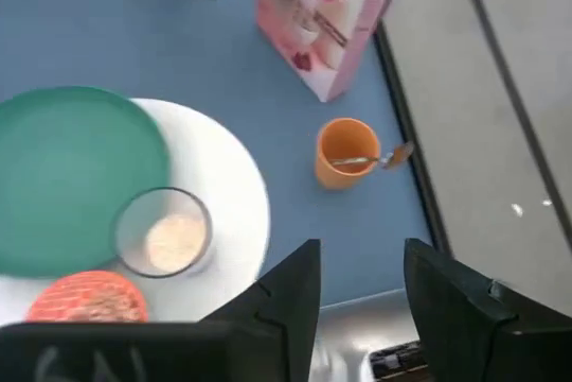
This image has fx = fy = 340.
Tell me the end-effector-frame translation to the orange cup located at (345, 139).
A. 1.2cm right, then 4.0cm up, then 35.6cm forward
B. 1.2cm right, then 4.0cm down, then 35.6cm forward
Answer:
B. 1.2cm right, then 4.0cm down, then 35.6cm forward
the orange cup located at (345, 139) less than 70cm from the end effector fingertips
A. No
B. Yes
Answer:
B. Yes
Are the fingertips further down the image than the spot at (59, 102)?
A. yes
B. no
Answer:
A. yes
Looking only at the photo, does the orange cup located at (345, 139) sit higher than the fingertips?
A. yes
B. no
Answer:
A. yes
